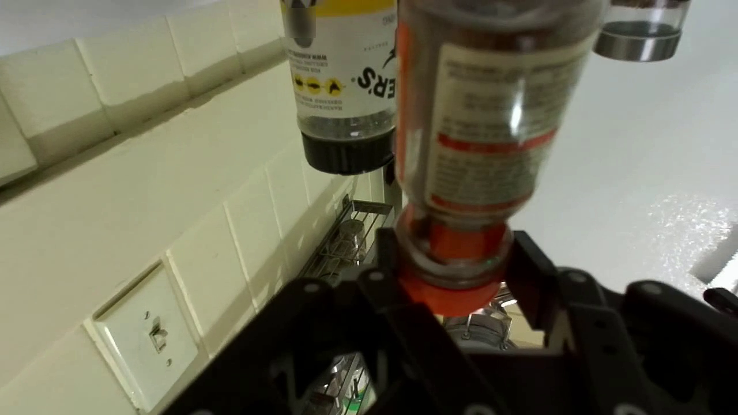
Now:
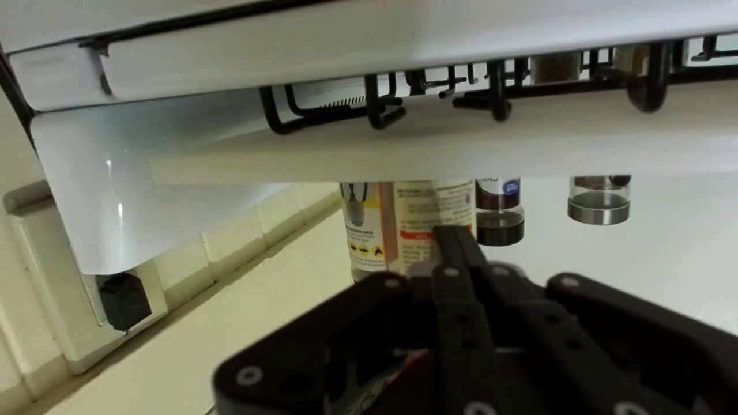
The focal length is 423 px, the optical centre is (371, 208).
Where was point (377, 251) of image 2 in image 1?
[332, 87]
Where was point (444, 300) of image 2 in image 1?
on the gripper
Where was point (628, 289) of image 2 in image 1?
[601, 169]
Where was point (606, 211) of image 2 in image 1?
[650, 40]
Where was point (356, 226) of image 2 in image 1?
[302, 47]
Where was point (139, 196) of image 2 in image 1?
out of view
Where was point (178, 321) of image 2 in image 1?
[53, 179]
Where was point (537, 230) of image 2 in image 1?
hidden
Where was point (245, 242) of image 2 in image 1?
[157, 84]
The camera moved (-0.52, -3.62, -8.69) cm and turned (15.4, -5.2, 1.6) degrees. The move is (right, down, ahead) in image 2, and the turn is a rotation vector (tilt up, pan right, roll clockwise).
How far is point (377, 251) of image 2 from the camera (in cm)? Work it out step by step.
Match in image 1: (332, 87)
Lens distortion: small
Without the rotation = (332, 87) rotated by (-15.4, 5.2, -1.6) degrees = (370, 205)
Parallax in y = 205 - 251 = -46 px
Pixels from centre = 205 - 208 = -3 px
Depth = (focal length · move down - pixels from centre · move ahead) / parallax = (423 · (-3.62) - (-3) · (-8.69)) / (-46) = (-1531.26 - 26.07) / (-46) = -1557.33 / (-46) = 33.9 cm
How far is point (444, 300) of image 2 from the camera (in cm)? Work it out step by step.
Match in image 1: it moves with the camera, so can't triangulate
Estimated depth ≈ 10.6 cm
